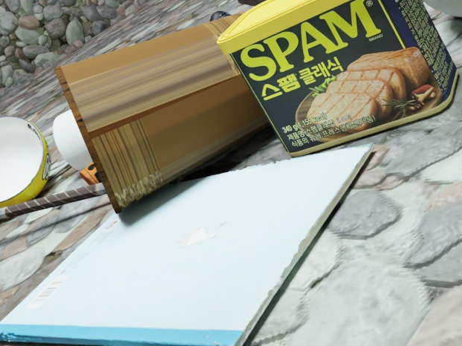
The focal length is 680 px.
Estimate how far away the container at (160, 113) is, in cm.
58.2
